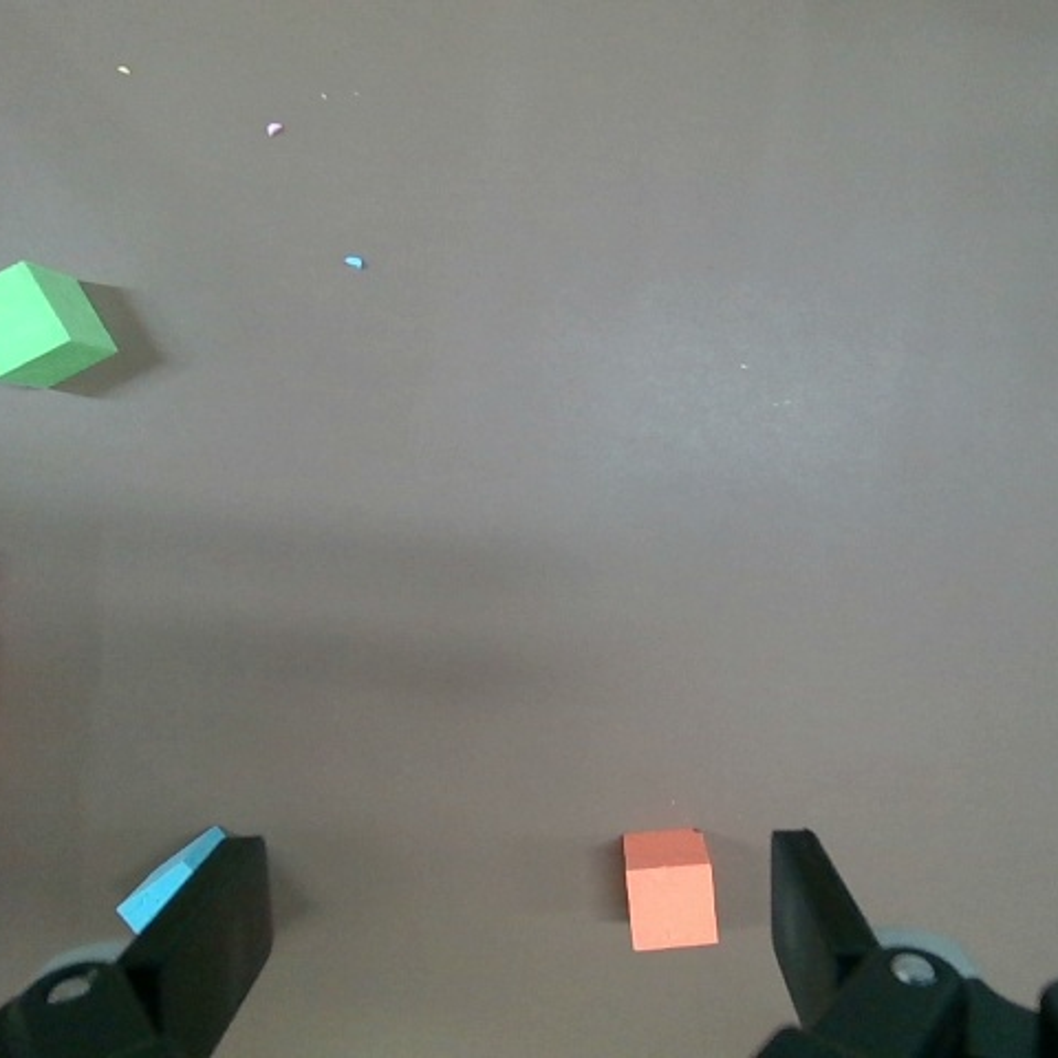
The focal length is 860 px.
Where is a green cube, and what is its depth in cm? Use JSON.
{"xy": [29, 325], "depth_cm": 55.2}
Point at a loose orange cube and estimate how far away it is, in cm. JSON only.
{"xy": [673, 889], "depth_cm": 58.8}
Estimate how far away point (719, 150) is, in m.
0.601
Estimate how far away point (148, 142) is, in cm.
60.1
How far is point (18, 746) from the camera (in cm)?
64.2
